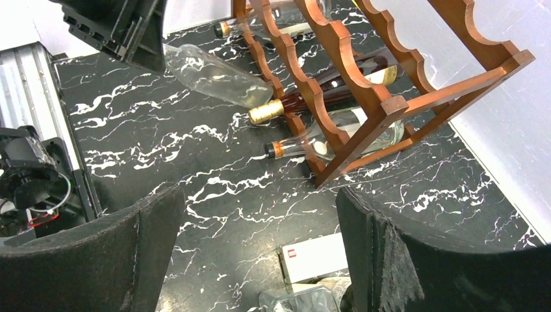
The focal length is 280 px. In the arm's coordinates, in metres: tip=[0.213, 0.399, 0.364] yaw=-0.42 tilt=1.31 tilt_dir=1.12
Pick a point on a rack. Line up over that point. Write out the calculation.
Rack: pixel (498, 55)
Going straight down, the gripper lands at: (245, 259)
Error right in the picture ≈ 0.310 m
Error up in the picture ≈ 0.223 m
Picture right, in the arm's axes = (cos(yaw), sin(yaw)) = (cos(-0.42), sin(-0.42)) = (0.913, -0.408)
Picture up, in the arm's axes = (-sin(yaw), cos(yaw)) = (0.408, 0.913)
Move = error right × picture right + error up × picture up = 0.310 × (0.913, -0.408) + 0.223 × (0.408, 0.913) = (0.374, 0.077) m
Target = tip + move = (0.213, 0.399) + (0.374, 0.077) = (0.587, 0.476) m
Distance to move = √(0.374² + 0.077²) = 0.382 m
Lined up to begin with (within 0.02 m)? 0.382 ≥ 0.02, so no
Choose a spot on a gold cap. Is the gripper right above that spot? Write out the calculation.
Gold cap: pixel (262, 113)
Going straight down, the gripper lands at: (245, 259)
Error right in the picture ≈ 0.022 m
Error up in the picture ≈ 0.251 m
Picture right, in the arm's axes = (cos(yaw), sin(yaw)) = (cos(-0.42), sin(-0.42)) = (0.913, -0.408)
Picture up, in the arm's axes = (-sin(yaw), cos(yaw)) = (0.408, 0.913)
Move = error right × picture right + error up × picture up = 0.022 × (0.913, -0.408) + 0.251 × (0.408, 0.913) = (0.122, 0.220) m
Target = tip + move = (0.213, 0.399) + (0.122, 0.220) = (0.335, 0.619) m
Distance to move = √(0.122² + 0.220²) = 0.252 m
Lined up (within 0.02 m)? 0.252 ≥ 0.02, so no
